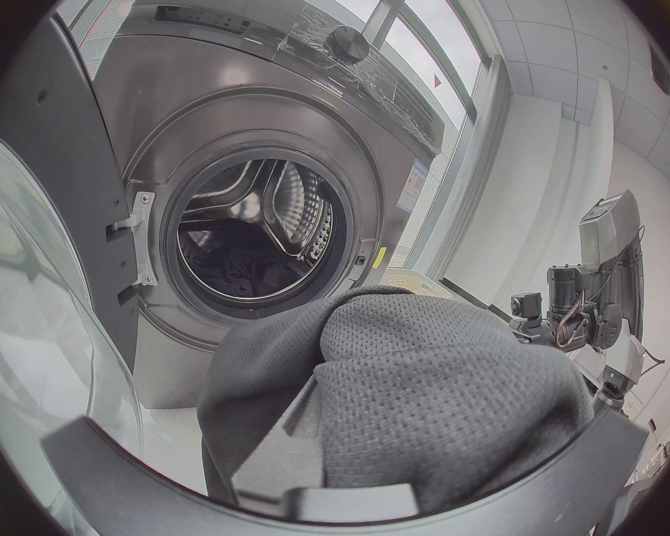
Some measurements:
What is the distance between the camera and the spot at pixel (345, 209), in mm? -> 317 mm
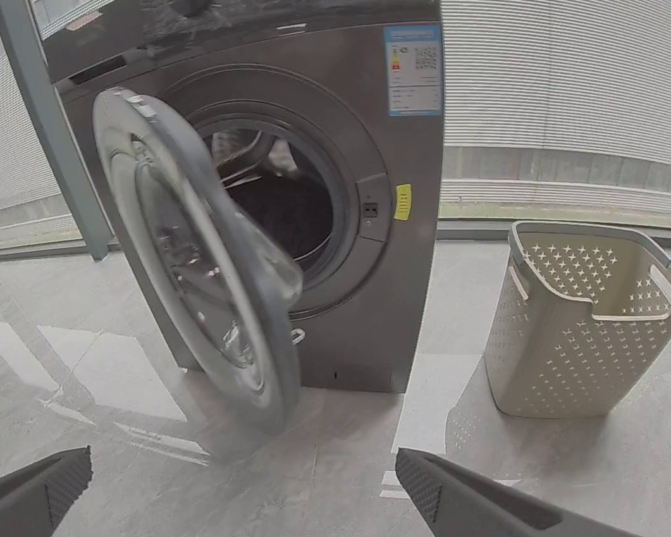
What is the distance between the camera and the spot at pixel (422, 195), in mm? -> 472 mm
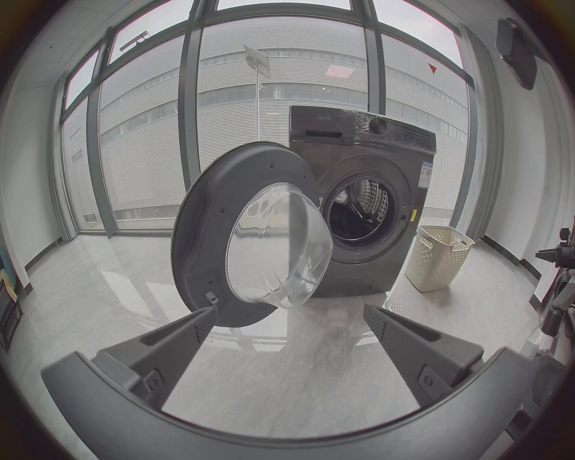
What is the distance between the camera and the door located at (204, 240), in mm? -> 211 mm
